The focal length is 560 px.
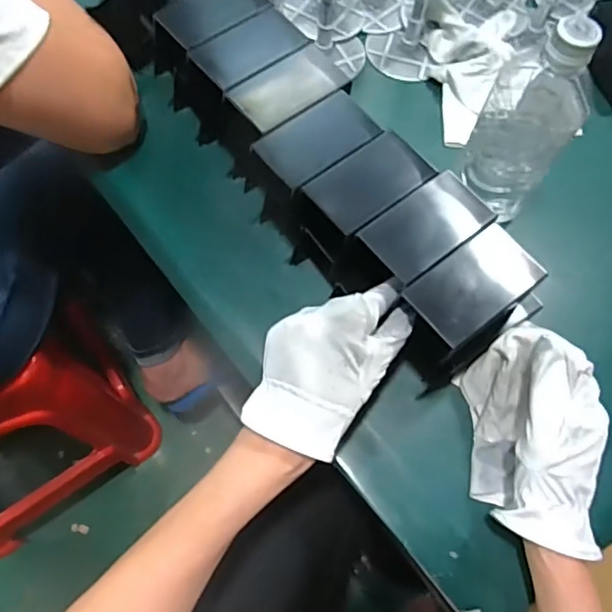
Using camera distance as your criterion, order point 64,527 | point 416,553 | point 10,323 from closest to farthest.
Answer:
point 416,553, point 10,323, point 64,527

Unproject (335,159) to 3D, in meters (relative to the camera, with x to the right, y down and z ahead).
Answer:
(0.022, -0.113, 0.432)

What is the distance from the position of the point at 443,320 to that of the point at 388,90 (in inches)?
13.56

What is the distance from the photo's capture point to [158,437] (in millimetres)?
1162

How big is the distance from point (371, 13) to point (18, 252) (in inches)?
19.45

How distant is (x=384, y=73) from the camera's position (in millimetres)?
627

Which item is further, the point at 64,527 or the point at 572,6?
the point at 64,527

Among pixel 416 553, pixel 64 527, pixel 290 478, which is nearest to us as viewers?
pixel 290 478

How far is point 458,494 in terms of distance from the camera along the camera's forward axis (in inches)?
17.58

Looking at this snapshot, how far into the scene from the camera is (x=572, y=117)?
0.443 meters

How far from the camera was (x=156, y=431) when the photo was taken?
1.153 metres

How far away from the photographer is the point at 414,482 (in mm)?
450

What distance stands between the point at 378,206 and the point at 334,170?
0.046 metres

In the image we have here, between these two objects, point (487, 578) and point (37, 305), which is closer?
point (487, 578)

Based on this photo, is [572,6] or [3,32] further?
[572,6]

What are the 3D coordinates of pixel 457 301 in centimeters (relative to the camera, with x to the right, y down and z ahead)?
(10.5, -0.3, 39.0)

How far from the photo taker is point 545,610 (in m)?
0.384

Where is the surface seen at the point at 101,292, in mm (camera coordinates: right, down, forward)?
(-362, -24, 971)

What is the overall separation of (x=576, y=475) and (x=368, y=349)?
16.9 centimetres

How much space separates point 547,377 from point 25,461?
1108 mm

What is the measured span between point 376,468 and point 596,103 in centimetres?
45.4

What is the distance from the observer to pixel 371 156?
43.5 cm

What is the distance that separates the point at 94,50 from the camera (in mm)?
485
